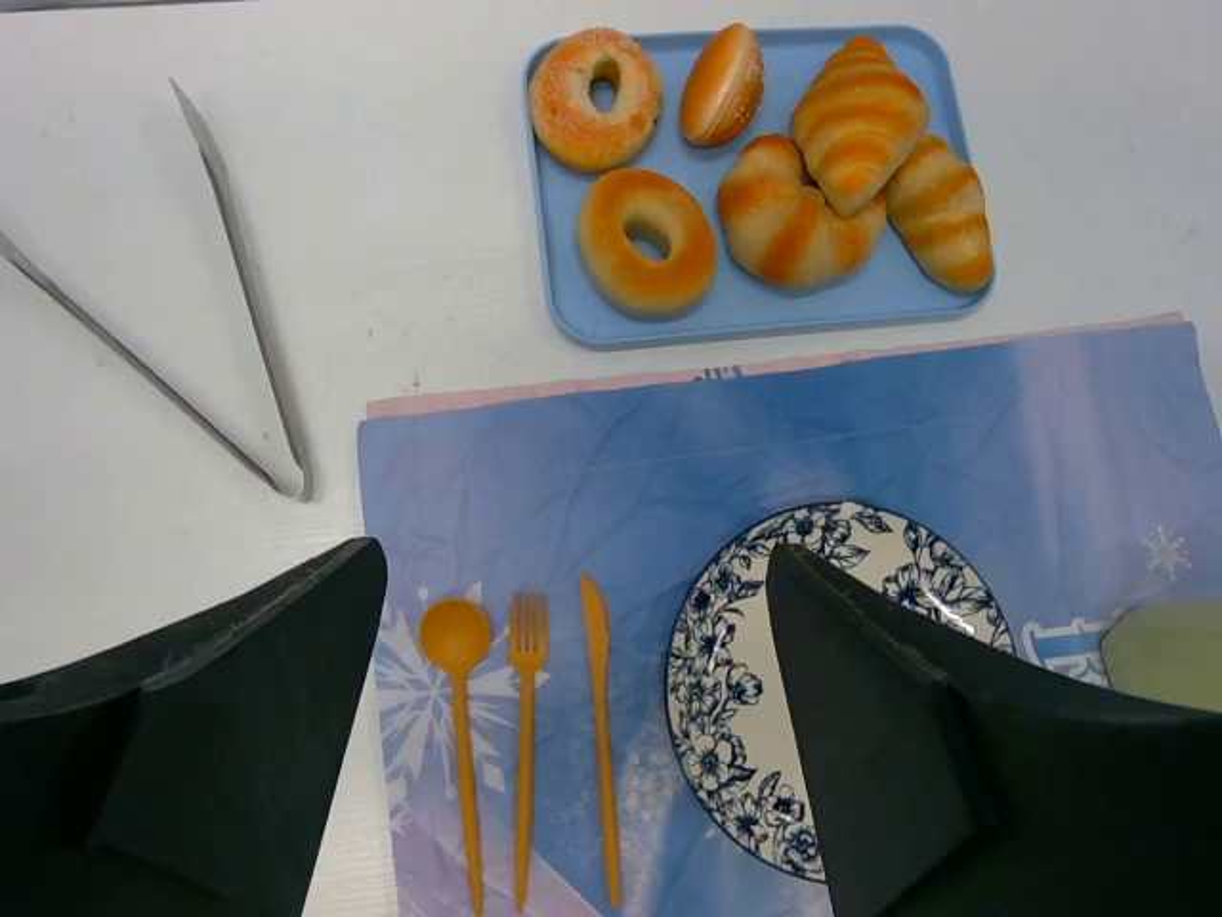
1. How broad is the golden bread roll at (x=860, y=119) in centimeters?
7.9 cm
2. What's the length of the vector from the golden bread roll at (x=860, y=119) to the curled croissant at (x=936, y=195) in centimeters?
7.9 cm
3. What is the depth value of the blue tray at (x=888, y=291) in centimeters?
50.5 cm
